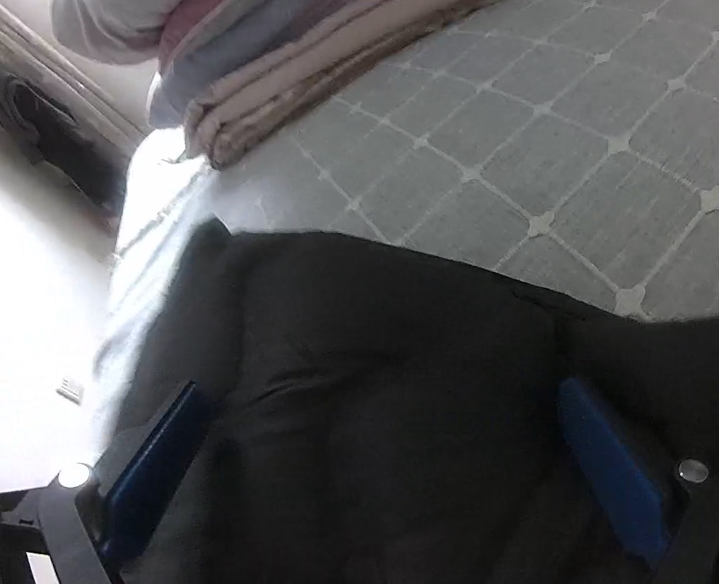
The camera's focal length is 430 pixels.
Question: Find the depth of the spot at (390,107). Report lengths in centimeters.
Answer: 39.7 centimeters from the camera.

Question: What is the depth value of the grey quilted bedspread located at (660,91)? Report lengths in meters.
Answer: 0.215 meters or so.

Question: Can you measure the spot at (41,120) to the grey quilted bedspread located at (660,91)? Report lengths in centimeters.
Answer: Estimated: 190.6 centimeters.

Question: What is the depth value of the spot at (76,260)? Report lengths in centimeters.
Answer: It's 145.6 centimeters away.

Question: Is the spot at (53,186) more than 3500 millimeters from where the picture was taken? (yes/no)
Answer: No

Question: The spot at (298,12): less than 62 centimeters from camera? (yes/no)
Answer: Yes

